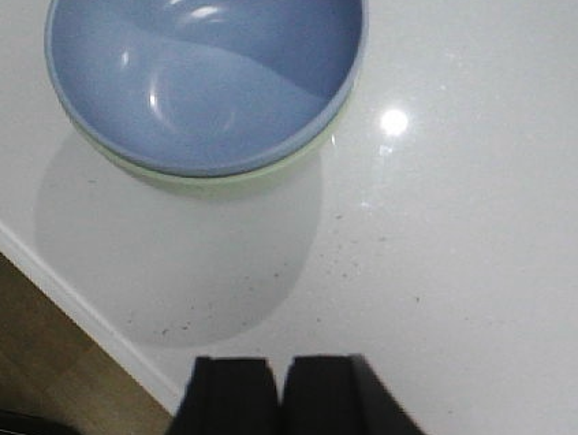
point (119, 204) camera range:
12.8 inches
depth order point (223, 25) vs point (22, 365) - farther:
point (22, 365)
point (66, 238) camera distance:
12.6 inches
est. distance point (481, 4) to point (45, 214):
10.1 inches
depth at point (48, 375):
39.0 inches
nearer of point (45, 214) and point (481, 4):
point (45, 214)
